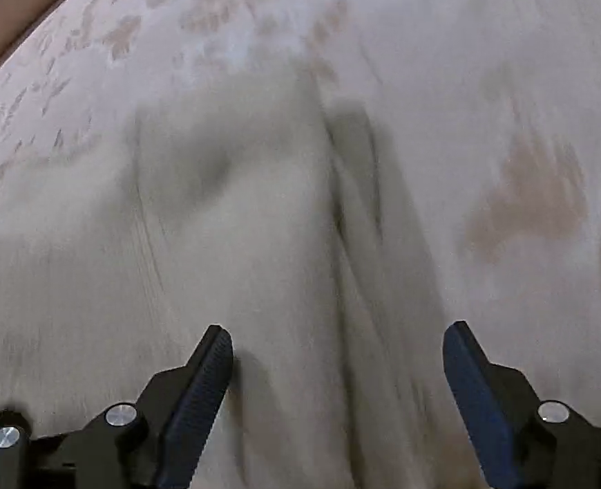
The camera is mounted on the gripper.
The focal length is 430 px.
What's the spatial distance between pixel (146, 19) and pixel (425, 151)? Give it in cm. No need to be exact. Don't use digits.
thirty-five centimetres

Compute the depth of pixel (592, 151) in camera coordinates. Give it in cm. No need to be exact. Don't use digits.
fourteen centimetres

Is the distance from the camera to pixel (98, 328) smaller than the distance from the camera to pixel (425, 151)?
yes

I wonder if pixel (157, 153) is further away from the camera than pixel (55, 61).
no

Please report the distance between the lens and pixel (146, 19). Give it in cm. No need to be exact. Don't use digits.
thirty-eight centimetres

